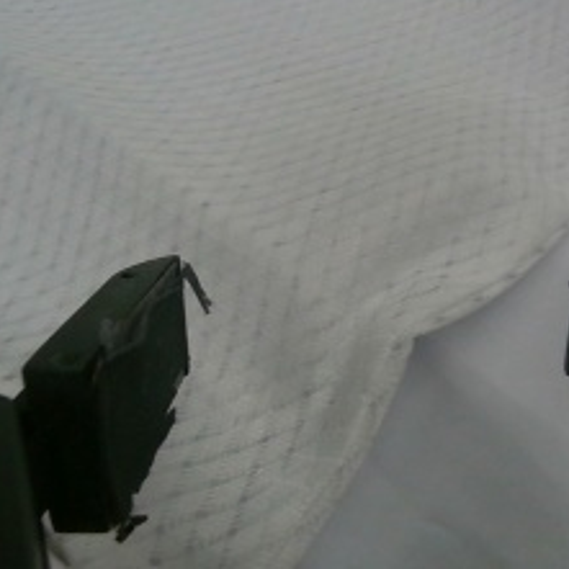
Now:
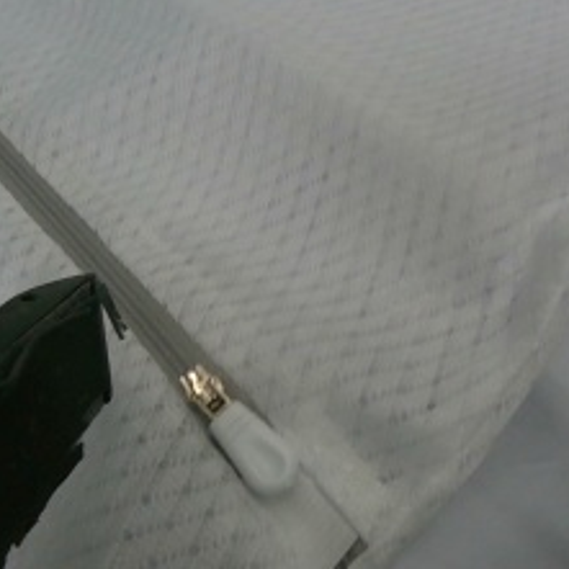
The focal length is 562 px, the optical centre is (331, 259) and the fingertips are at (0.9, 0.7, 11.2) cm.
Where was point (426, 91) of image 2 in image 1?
[259, 169]
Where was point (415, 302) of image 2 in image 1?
[233, 405]
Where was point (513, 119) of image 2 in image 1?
[339, 209]
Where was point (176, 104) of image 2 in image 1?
out of view
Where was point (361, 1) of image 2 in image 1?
[216, 59]
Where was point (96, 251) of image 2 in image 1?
out of view
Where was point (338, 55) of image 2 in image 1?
[175, 123]
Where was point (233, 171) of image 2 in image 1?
[51, 254]
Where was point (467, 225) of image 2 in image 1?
[287, 323]
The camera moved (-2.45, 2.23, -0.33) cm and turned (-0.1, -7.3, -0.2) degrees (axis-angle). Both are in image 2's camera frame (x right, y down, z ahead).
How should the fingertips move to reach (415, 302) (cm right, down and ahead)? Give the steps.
Match in image 1: (233, 405)
Lens distortion: small
Corrected for the turn = (233, 405) rotated by (0.1, 7.3, 0.2) degrees = (305, 402)
Disparity in x = 305 - 415 = -110 px
Pixels from centre = 305 - 331 = -26 px
Depth = (focal length × move right - pixels from centre × move ahead) / disparity = (562 × (-2.45) - (-26) × (-0.33)) / (-110) = (-1376.9 - 8.58) / (-110) = -1385.48 / (-110) = 12.6 cm
Right of the camera = (x - centre x) × depth / focal length = (415 - 331) × 12.6 / 562 = 1.9 cm
Down from the camera = (y - centre y) × depth / focal length = (302 - 259) × 12.6 / 562 = 1.0 cm
From the fingertips = (right, down, depth) - fingertips = (1.9, 1.0, 12.6) - (0.9, 0.7, 11.2) = (1.0, 0.3, 1.4) cm
Between the fingers? maybe
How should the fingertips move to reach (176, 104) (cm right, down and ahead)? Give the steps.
Match in image 1: out of view, so can't triangulate
Depth ≈ 17.6 cm
Right of the camera = (x - centre x) × depth / focal length = (176 - 331) × 17.6 / 562 = -4.9 cm
Down from the camera = (y - centre y) × depth / focal length = (104 - 259) × 17.6 / 562 = -4.9 cm
From the fingertips = (right, down, depth) - fingertips = (-4.9, -4.9, 17.6) - (0.9, 0.7, 11.2) = (-5.8, -5.6, 6.4) cm
Between the fingers? no
